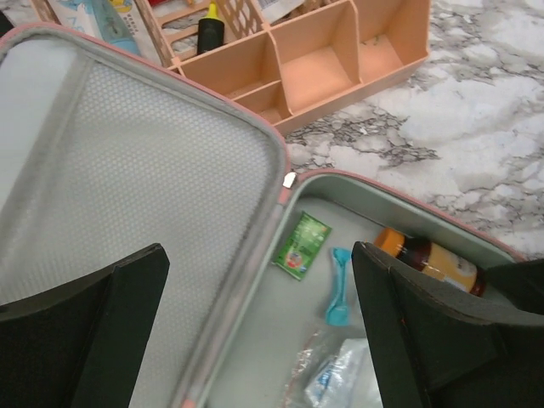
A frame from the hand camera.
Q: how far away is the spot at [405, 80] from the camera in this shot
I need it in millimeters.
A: 380 mm, roughly.
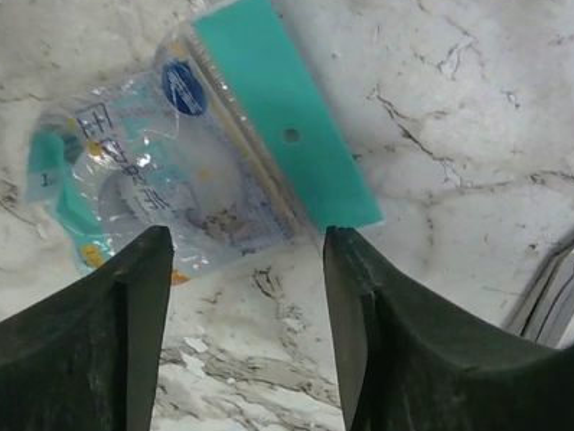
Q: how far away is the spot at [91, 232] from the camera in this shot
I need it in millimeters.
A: 168 mm, roughly.
